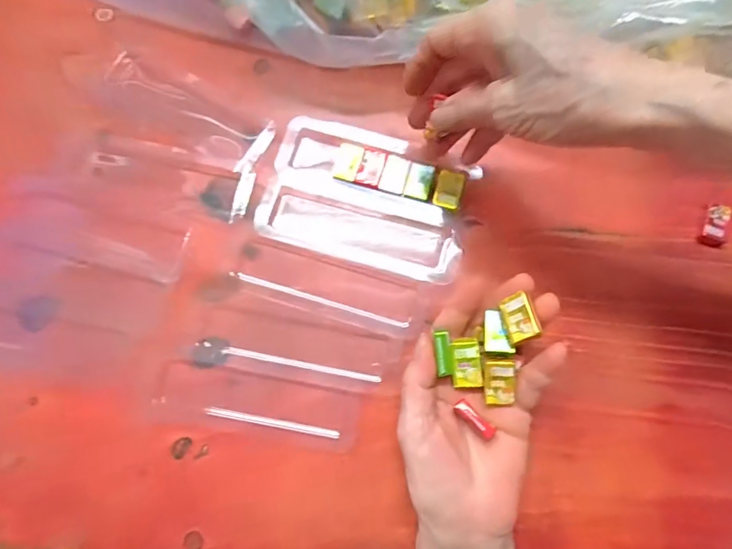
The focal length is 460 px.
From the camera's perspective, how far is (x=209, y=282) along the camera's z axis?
312 millimetres

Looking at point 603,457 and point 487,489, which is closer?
point 487,489

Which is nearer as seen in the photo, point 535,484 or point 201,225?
point 535,484

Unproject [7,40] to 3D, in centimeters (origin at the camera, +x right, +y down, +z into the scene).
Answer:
(-28.0, -18.3, 37.5)

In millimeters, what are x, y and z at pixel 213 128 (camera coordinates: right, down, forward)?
(-108, -104, 335)

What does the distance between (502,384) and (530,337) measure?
3.3 cm

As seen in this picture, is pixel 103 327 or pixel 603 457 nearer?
pixel 603 457

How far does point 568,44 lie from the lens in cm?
18.9

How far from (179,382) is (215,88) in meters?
0.211

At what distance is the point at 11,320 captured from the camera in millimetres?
322

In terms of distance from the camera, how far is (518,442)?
25.3 centimetres

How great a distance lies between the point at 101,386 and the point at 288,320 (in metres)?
0.130

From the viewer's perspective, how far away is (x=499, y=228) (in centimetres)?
32.6

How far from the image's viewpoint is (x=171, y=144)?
0.336m

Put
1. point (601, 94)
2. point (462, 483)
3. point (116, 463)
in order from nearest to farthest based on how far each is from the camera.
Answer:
point (601, 94)
point (462, 483)
point (116, 463)

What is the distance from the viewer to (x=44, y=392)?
308mm

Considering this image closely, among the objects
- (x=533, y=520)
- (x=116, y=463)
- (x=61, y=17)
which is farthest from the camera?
(x=61, y=17)

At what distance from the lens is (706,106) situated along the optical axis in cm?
16.8

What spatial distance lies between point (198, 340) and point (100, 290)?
0.079m

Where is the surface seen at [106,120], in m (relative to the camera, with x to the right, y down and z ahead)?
(-0.191, -0.113, 0.350)

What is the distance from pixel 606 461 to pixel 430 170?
22.0 centimetres

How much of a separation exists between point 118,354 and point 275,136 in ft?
0.594

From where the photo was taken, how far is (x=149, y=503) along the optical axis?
29.0 cm
